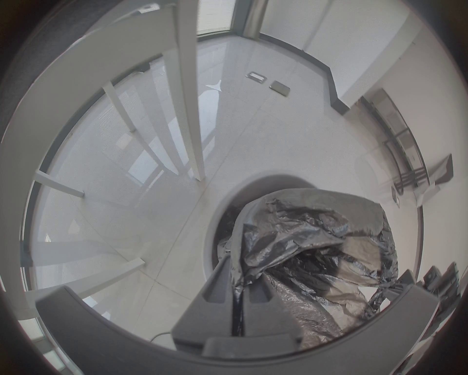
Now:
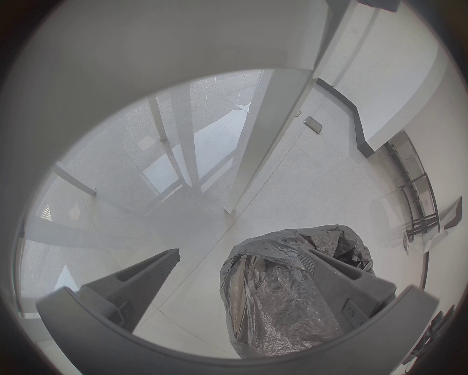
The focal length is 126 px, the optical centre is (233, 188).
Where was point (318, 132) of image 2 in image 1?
[286, 94]
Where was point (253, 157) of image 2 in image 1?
[181, 117]
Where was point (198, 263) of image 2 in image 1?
[180, 230]
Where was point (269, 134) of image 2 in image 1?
[179, 96]
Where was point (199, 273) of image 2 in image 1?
[182, 239]
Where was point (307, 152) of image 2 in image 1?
[273, 114]
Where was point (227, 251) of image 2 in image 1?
[203, 215]
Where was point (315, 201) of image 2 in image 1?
[284, 158]
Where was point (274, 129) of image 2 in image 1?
[179, 91]
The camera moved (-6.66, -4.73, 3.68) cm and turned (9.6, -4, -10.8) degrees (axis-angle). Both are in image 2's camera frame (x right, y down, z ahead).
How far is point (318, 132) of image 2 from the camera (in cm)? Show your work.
Match in image 1: (286, 94)
Lens distortion: too large to triangulate
Estimated depth ≈ 64.6 cm
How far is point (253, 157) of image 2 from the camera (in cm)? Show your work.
Match in image 1: (181, 117)
Lens distortion: too large to triangulate
Estimated depth ≈ 13.6 cm
